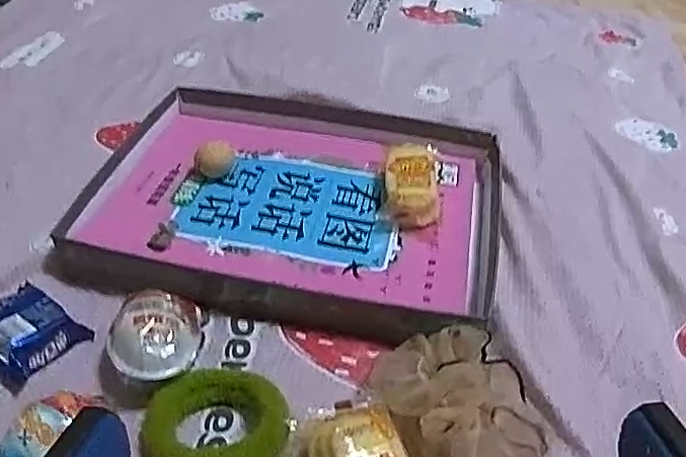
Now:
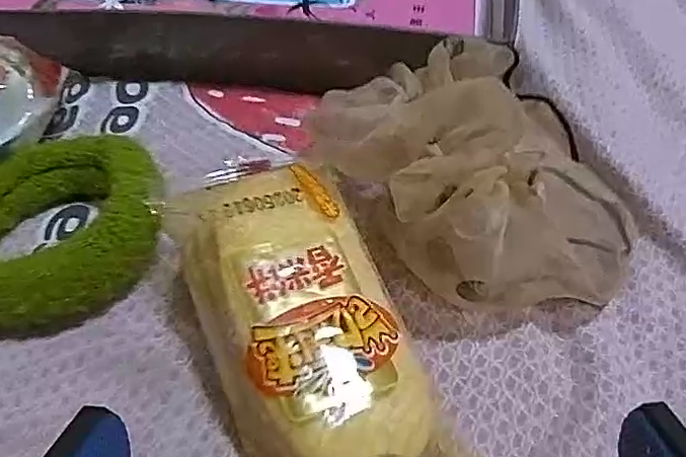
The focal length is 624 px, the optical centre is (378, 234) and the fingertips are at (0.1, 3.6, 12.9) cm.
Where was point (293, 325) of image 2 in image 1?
out of view
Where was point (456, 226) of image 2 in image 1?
[453, 441]
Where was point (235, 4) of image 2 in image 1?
[305, 263]
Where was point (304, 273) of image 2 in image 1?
out of view
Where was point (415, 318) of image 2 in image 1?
out of view
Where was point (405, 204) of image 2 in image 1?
[427, 430]
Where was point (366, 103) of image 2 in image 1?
[406, 371]
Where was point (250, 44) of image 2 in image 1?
[320, 300]
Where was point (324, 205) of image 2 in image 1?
[386, 430]
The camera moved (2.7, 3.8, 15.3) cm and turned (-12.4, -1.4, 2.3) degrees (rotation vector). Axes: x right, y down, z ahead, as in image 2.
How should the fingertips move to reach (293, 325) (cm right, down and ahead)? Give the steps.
Match in image 1: out of view, so can't triangulate
Depth by eye ≈ 13.3 cm
Right of the camera = (x - centre x) * depth / focal length = (293 - 378) * 13.3 / 624 = -1.8 cm
Down from the camera = (y - centre y) * depth / focal length = (325 - 234) * 13.3 / 624 = 1.9 cm
Offset = (right, down, depth) - fingertips = (-1.8, 1.9, 13.3) - (0.1, 3.6, 12.9) = (-1.9, -1.7, 0.4) cm
If I closed now, would that point be between the fingertips? maybe
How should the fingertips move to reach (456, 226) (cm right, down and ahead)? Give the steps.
Match in image 1: (453, 441)
Lens distortion: too large to triangulate
Depth by eye ≈ 15.4 cm
Right of the camera = (x - centre x) * depth / focal length = (456 - 378) * 15.4 / 624 = 1.9 cm
Down from the camera = (y - centre y) * depth / focal length = (226 - 234) * 15.4 / 624 = -0.2 cm
Offset = (right, down, depth) - fingertips = (1.9, -0.2, 15.4) - (0.1, 3.6, 12.9) = (1.8, -3.8, 2.5) cm
If I closed now, would that point be between the fingertips? no
